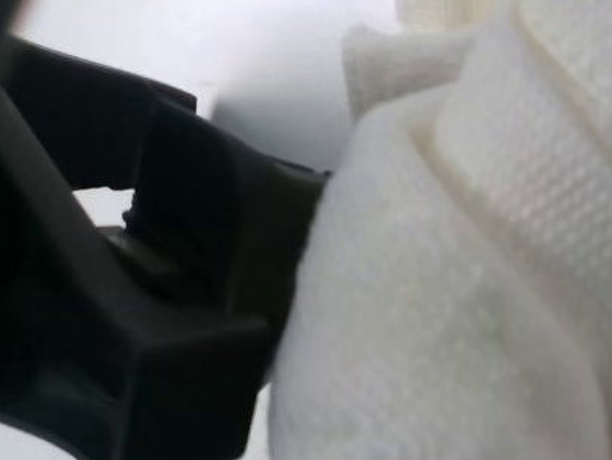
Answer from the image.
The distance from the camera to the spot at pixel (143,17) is 24.6 centimeters.
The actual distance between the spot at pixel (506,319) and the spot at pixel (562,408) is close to 1.1 centimeters.
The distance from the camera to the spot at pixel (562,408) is 9.2 centimeters.
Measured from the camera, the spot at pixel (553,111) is 9.7 centimeters away.
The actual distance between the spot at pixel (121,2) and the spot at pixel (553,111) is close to 17.9 centimeters.
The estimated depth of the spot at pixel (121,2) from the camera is 25.2 centimeters.
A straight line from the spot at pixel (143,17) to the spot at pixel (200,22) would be 2.2 centimeters long.
